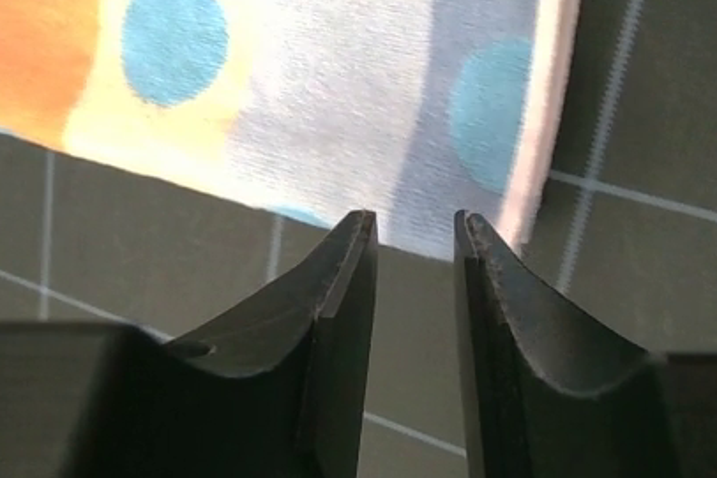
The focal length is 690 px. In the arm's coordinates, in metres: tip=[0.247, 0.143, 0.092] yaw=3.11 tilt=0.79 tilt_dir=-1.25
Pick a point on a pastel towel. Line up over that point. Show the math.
Pastel towel: pixel (299, 13)
Spot straight below the gripper: (476, 183)
Offset right in the picture: about -0.060 m
Offset up in the picture: about 0.049 m
Picture right, in the arm's axes = (cos(yaw), sin(yaw)) = (cos(3.11), sin(3.11)) = (-1.000, 0.032)
Picture up, in the arm's axes = (-sin(yaw), cos(yaw)) = (-0.032, -1.000)
Move = offset right * picture right + offset up * picture up = -0.060 * (-1.000, 0.032) + 0.049 * (-0.032, -1.000) = (0.058, -0.051) m
New position = tip + move = (0.247, 0.143) + (0.058, -0.051) = (0.305, 0.092) m
Length of the move = sqrt(0.058^2 + (-0.051)^2) = 0.077 m
Lined up before moving (within 0.02 m)? 0.077 >= 0.02, so no
